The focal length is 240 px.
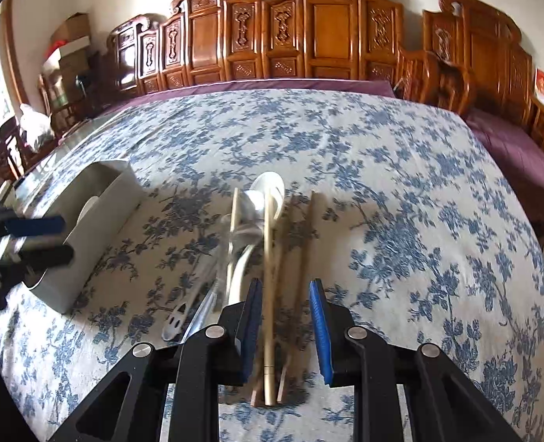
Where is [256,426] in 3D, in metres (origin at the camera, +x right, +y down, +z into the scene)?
(-0.012, 0.134, 0.116)

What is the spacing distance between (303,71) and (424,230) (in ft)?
3.644

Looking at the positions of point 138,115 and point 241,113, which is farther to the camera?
point 138,115

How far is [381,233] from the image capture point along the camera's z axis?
21.4 cm

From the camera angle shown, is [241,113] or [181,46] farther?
[181,46]

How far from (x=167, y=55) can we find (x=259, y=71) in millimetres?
653

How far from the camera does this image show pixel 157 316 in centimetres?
17.9

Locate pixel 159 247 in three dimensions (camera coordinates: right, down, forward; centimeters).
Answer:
(-11.8, 2.7, 23.3)

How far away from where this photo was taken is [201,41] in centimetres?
106.7

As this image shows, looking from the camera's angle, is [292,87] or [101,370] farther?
[292,87]

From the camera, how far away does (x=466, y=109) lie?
0.466 m

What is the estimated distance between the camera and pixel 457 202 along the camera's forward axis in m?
0.230

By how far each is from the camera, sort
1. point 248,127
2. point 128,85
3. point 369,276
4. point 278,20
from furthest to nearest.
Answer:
point 128,85
point 278,20
point 248,127
point 369,276

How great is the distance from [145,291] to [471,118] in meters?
1.054

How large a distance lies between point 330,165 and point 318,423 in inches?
10.85

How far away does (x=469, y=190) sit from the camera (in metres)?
0.243

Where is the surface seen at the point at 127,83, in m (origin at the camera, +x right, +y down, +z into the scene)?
(-1.079, -1.015, 1.341)

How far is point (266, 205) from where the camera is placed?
0.720 ft

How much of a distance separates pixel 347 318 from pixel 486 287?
0.182 m

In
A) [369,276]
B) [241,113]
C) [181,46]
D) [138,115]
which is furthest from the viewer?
[181,46]

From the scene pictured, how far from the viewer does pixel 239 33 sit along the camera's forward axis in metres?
0.996

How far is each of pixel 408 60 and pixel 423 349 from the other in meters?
0.984

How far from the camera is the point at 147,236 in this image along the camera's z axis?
0.246 metres
